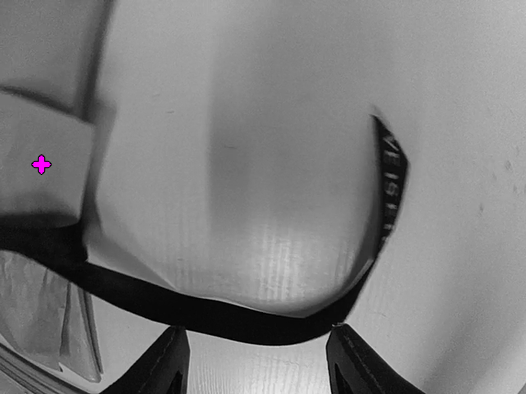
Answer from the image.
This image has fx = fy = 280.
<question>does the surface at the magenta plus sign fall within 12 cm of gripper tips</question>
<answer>no</answer>
